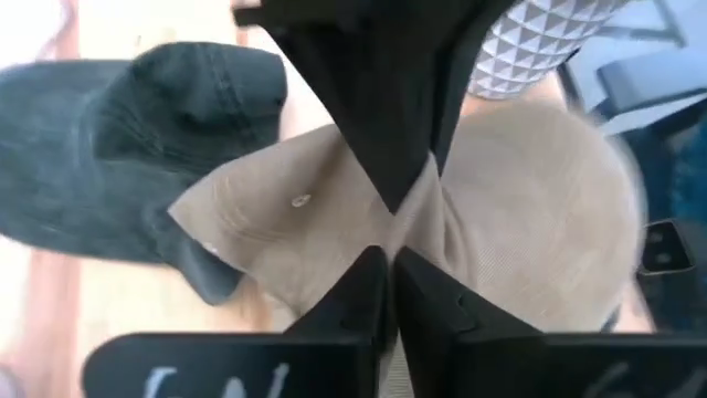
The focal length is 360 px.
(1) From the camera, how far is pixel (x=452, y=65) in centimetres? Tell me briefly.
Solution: About 9.9 cm.
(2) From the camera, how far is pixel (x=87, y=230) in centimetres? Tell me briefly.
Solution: About 23.6 cm.
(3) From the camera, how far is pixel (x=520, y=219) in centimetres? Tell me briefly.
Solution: About 12.7 cm.
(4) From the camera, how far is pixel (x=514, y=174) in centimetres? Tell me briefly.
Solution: About 13.4 cm.
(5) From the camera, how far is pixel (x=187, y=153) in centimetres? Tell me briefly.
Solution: About 25.9 cm.
